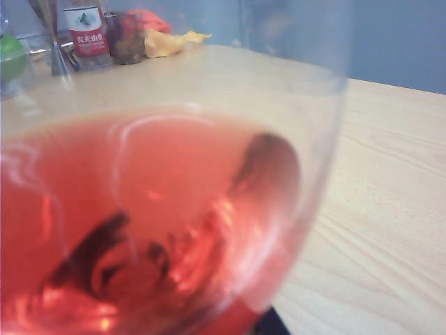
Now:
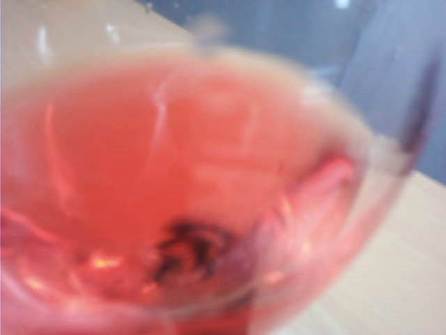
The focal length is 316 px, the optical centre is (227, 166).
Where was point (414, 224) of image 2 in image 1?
out of view
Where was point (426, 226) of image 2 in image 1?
out of view
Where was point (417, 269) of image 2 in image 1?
out of view
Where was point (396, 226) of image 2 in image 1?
out of view
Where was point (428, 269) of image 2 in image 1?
out of view
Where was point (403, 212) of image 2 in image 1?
out of view
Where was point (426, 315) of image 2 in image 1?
out of view
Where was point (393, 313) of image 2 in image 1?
out of view
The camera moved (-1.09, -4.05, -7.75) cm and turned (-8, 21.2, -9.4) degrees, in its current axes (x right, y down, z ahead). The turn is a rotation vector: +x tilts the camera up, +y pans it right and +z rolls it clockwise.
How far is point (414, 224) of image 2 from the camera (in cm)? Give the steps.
In image 1: out of view, so can't triangulate
Depth ≈ 40.4 cm
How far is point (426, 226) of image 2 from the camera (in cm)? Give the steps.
In image 1: out of view, so can't triangulate
Depth ≈ 40.8 cm
